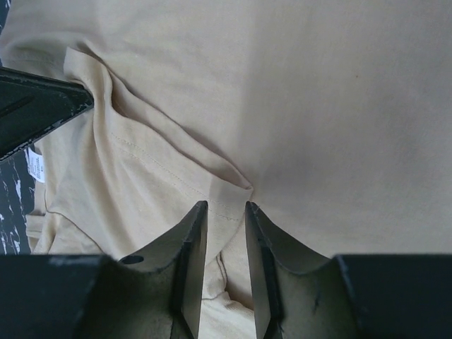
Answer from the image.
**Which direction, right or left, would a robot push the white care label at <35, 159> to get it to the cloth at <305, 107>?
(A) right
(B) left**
A

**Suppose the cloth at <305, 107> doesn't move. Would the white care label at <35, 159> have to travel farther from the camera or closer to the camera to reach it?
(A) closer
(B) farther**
A

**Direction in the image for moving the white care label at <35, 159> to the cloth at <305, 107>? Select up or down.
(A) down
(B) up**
B

